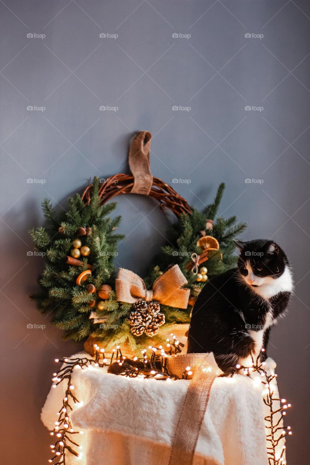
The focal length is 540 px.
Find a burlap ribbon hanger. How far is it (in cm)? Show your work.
Pixel: (141, 163)
Endpoints: (140, 131), (141, 194)
Size in the image = √((141 - 140)² + (194 - 131)²) = 63 px
Real size ≈ 16.1 cm
Distance = focal length × real size / size in the image = 540 × 16.1 / 63 = 138.0 cm
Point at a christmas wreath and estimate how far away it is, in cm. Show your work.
Pixel: (127, 293)
Endpoints: (37, 304), (234, 217)
Size in the image = √((234 - 37)² + (304 - 217)²) = 215 px
Real size ≈ 50.2 cm
Distance = focal length × real size / size in the image = 540 × 50.2 / 215 = 126.1 cm
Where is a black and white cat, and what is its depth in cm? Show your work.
Pixel: (242, 305)
Endpoints: (213, 353), (278, 246)
Size in the image = √((278 - 213)² + (353 - 246)²) = 125 px
Real size ≈ 26.1 cm
Distance = focal length × real size / size in the image = 540 × 26.1 / 125 = 112.8 cm
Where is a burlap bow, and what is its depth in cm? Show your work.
Pixel: (159, 290)
Endpoints: (115, 286), (189, 290)
Size in the image = √((189 - 115)² + (290 - 286)²) = 74 px
Real size ≈ 16.9 cm
Distance = focal length × real size / size in the image = 540 × 16.9 / 74 = 123.3 cm
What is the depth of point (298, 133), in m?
1.49
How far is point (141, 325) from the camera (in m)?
1.21
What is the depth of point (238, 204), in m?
1.48
